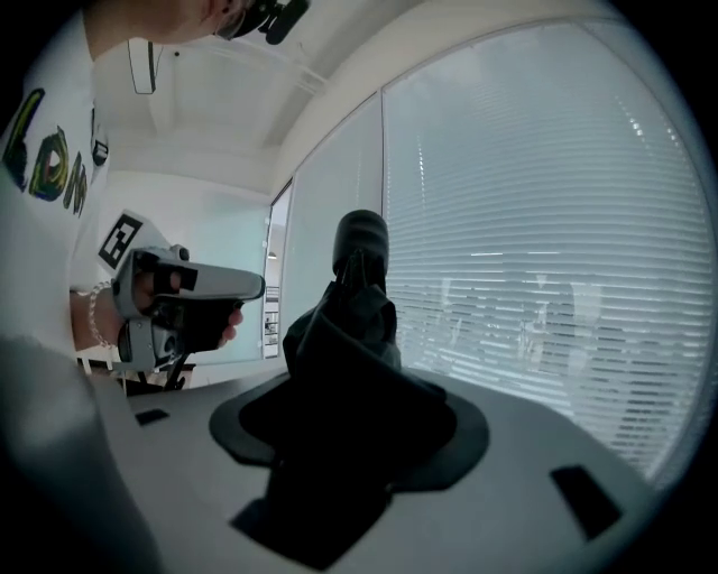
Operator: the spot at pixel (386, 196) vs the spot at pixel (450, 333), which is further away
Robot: spot at pixel (386, 196)
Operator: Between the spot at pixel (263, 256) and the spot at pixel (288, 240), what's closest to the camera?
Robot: spot at pixel (288, 240)
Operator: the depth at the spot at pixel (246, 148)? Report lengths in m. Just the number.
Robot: 1.8
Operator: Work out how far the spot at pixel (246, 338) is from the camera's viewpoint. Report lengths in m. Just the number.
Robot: 1.8
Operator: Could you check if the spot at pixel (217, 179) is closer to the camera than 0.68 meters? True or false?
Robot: false
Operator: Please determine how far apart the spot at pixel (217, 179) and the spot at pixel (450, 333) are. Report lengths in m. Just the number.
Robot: 2.8
